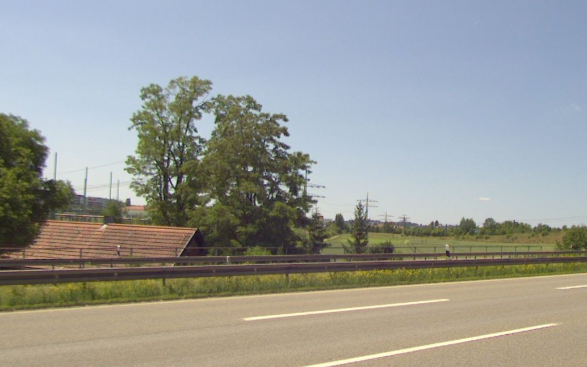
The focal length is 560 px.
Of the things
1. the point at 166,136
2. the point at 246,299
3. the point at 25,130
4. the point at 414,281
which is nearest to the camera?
the point at 246,299

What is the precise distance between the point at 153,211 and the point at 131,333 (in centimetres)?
4442

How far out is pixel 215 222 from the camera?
35.0 meters

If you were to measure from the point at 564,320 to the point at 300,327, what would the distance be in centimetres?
504

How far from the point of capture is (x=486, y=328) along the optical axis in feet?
30.3

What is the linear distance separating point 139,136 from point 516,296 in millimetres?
40775

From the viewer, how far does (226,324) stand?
976 cm

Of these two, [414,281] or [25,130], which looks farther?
[25,130]

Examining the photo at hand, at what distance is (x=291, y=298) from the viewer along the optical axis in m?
14.2

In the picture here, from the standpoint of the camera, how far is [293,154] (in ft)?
124

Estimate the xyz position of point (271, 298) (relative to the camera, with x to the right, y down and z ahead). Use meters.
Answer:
(-0.53, 2.80, 14.14)

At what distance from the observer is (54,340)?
27.0 feet

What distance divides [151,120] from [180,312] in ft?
136

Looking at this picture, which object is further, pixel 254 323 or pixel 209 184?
pixel 209 184

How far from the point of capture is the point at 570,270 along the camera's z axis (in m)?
26.0

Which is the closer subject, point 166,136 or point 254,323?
point 254,323

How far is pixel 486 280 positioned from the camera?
67.1 ft

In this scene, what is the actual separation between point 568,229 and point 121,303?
69.3 metres

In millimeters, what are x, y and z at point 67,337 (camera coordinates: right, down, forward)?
(-3357, 2225, 8485)

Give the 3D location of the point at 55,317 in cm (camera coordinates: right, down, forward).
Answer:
(-448, 245, 1077)

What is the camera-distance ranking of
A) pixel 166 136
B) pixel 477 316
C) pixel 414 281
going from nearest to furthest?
pixel 477 316 → pixel 414 281 → pixel 166 136

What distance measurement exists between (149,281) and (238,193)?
22.3 m

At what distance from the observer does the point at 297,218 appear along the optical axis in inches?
1439
